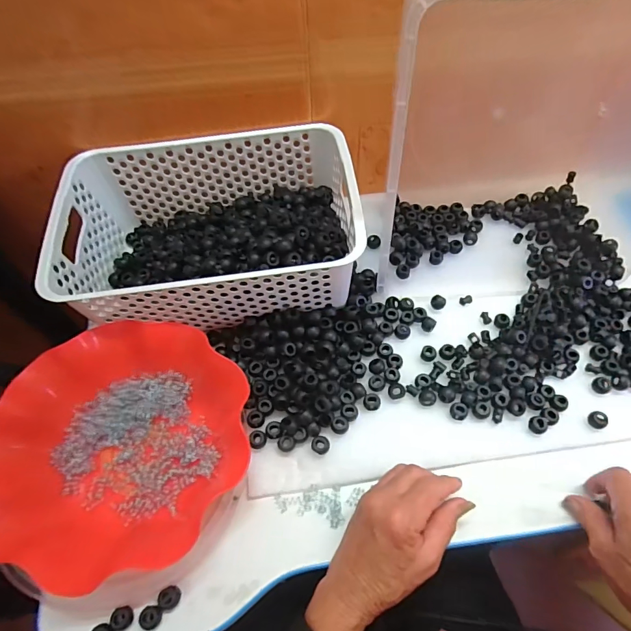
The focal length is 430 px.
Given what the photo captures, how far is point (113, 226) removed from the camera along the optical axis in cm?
55.0

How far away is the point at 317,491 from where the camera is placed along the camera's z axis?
399 millimetres

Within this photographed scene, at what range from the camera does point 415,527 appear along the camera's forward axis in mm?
319

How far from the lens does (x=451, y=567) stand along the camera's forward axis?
0.46m

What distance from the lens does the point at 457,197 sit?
1.864 feet

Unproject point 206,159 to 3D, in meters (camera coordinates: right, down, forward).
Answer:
(-0.127, -0.182, 0.517)

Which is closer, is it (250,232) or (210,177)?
(250,232)

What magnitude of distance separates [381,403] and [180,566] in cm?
23.8

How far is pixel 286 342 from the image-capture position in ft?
1.49

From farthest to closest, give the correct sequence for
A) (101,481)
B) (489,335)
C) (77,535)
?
(489,335) → (101,481) → (77,535)

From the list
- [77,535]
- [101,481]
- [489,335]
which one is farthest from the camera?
[489,335]

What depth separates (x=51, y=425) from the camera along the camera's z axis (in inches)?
16.84

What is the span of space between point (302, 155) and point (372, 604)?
0.47 m

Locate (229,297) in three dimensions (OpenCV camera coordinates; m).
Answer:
(-0.085, -0.017, 0.429)

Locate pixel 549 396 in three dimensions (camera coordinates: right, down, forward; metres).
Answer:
(0.241, 0.084, 0.425)

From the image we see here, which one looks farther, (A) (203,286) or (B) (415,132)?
(B) (415,132)

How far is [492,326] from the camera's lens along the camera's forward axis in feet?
1.57

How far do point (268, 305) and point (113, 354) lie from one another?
165mm

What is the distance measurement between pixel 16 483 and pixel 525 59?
25.72 inches

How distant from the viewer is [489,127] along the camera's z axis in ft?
1.69

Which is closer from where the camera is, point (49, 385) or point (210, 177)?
point (49, 385)

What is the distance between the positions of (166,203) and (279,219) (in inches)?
7.23

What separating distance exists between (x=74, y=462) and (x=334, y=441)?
0.819ft
